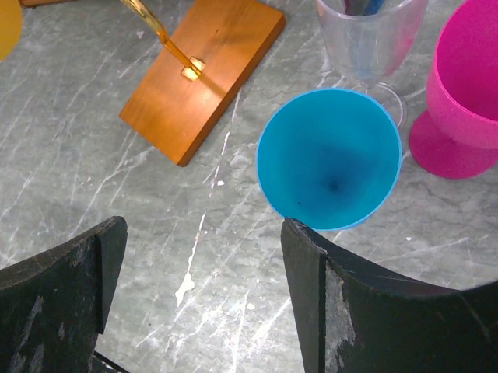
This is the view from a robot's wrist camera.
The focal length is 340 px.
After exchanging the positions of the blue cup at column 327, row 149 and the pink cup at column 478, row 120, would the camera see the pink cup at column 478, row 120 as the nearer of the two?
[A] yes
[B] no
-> B
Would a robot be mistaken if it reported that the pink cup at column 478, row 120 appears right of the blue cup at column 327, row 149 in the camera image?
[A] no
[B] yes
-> A
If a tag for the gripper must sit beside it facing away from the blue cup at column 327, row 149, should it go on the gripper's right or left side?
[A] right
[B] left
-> B
